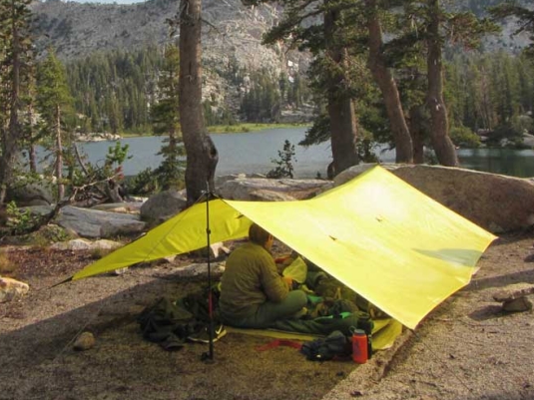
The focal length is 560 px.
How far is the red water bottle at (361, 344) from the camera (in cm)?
507.4
